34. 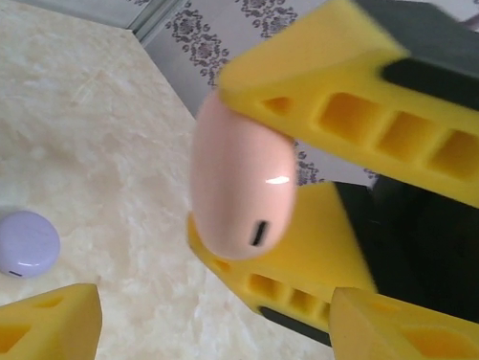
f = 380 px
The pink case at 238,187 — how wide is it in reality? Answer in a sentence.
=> Width-wise, the pink case at 238,187 comes in at 27 mm.
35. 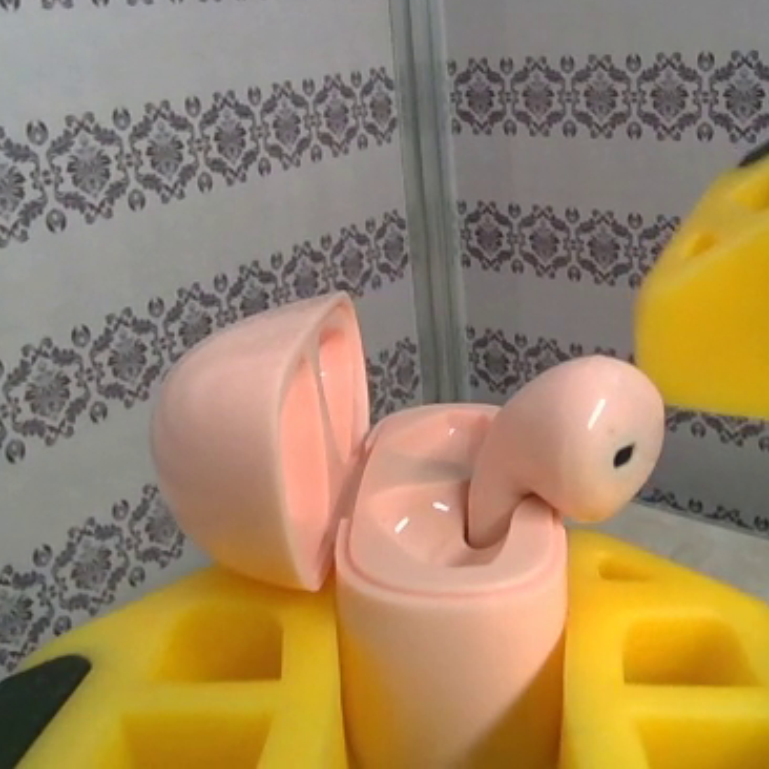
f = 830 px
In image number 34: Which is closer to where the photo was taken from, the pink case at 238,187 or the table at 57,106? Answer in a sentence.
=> Out of the pink case at 238,187 and the table at 57,106, closest to the camera is the pink case.
